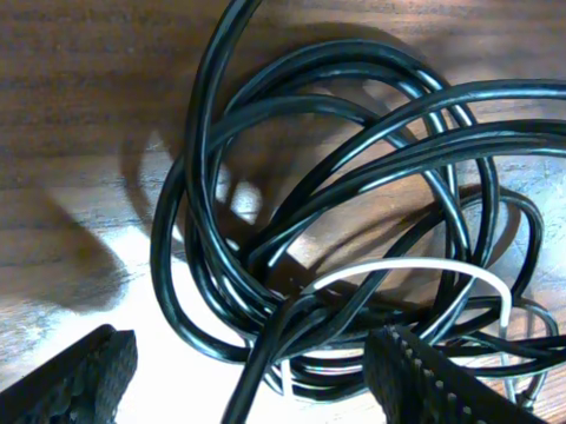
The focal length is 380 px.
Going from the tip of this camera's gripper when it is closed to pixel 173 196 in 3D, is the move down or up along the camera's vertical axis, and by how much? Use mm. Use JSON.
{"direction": "up", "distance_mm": 38}

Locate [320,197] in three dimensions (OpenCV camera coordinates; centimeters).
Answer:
(0.9, -0.4, 9.3)

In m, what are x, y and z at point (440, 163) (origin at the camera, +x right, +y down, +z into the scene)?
(0.038, -0.012, 0.097)

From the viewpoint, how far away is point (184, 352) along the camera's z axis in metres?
0.119

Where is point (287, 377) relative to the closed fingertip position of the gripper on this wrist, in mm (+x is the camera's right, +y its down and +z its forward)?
(10, 18, 25)

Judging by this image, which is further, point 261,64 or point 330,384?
point 330,384

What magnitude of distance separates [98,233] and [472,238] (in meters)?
0.127

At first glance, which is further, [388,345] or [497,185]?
[497,185]

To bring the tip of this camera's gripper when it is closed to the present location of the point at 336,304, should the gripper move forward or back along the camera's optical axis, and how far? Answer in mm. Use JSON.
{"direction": "forward", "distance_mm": 26}

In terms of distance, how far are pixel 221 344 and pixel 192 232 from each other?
0.121 ft

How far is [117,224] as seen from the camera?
0.304 feet

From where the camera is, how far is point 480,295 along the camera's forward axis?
0.506ft

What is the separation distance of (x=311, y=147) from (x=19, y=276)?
0.081 m

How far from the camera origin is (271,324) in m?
0.096

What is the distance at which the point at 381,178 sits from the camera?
0.093 meters

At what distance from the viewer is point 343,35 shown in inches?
3.79

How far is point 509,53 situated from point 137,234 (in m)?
0.121

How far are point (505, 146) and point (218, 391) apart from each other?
0.116 m

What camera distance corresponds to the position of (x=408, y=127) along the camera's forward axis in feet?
0.377

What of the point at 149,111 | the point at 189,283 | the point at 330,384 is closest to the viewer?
the point at 149,111

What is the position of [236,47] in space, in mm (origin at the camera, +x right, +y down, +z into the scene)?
(-11, -38, 87)

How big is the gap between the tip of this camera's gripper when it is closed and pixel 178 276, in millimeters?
28

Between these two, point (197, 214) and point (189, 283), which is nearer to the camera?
point (197, 214)

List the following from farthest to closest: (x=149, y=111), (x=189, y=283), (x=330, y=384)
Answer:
(x=330, y=384), (x=189, y=283), (x=149, y=111)

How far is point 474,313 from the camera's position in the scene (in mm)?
156

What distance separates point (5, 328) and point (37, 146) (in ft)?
0.162

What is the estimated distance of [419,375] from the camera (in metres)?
0.079
